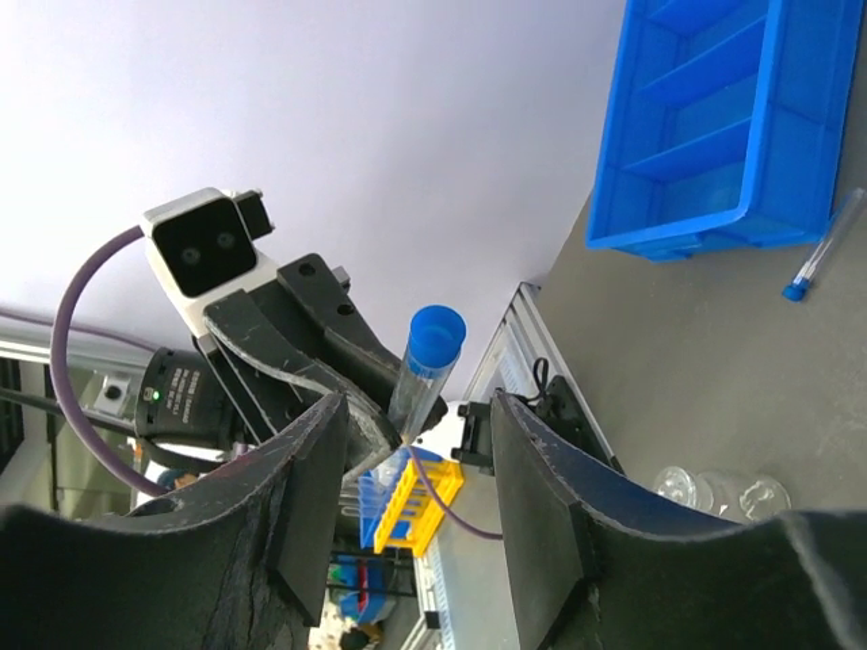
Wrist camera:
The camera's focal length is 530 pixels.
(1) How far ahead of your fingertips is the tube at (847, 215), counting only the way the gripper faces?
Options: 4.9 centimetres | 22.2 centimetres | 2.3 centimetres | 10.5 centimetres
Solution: 22.2 centimetres
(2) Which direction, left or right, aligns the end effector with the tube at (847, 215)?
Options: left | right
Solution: right
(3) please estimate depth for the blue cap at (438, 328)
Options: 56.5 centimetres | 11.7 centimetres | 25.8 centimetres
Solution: 11.7 centimetres
